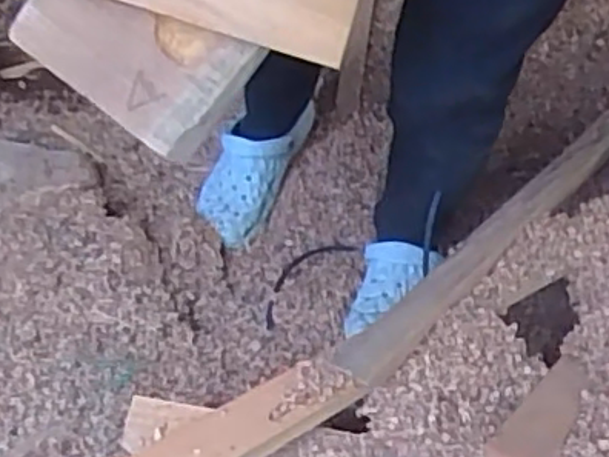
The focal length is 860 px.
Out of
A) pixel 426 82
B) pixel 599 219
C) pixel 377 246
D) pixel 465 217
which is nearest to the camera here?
pixel 426 82

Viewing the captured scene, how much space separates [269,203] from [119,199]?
0.241m

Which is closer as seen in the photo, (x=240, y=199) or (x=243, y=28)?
(x=243, y=28)

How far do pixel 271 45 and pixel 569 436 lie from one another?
0.448 m

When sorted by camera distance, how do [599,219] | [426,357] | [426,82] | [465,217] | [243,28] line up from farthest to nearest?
[465,217], [599,219], [426,357], [426,82], [243,28]

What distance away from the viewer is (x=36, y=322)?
44.92 inches

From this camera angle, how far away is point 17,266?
119.6 cm

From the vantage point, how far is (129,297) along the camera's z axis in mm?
1145

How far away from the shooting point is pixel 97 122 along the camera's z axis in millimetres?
1441

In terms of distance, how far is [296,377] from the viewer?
2.693 ft

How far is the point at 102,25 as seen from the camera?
63.6 cm

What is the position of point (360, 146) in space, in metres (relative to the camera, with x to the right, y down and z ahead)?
(0.091, -0.129, 1.371)

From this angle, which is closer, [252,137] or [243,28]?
[243,28]

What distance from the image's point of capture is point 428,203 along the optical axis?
0.987 metres

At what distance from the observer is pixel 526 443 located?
71.2 centimetres

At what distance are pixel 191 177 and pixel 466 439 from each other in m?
0.734

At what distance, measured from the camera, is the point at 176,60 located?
63.3 cm

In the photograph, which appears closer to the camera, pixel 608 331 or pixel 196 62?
pixel 196 62

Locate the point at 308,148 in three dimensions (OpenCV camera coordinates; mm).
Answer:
(8, -126, 1377)

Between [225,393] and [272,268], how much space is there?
0.833 ft

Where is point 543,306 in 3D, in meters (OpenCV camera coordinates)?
(0.337, 0.110, 1.186)

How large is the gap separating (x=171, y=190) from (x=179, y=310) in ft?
0.868

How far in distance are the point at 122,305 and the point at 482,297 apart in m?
0.478
